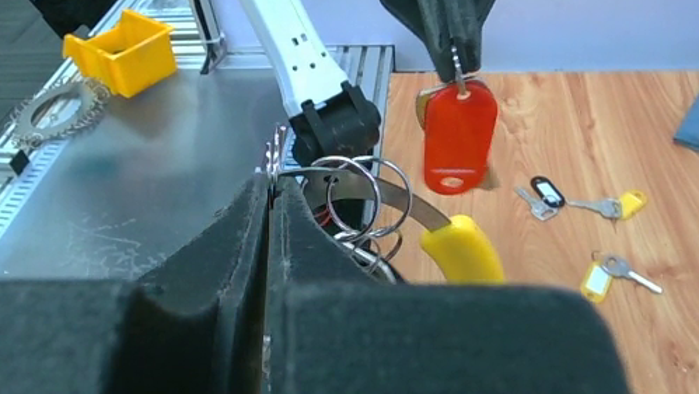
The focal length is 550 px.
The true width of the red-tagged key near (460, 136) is 2 centimeters.
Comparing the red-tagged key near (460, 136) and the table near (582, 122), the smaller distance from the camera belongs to the red-tagged key.
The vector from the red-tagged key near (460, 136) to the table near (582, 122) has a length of 60 centimeters.
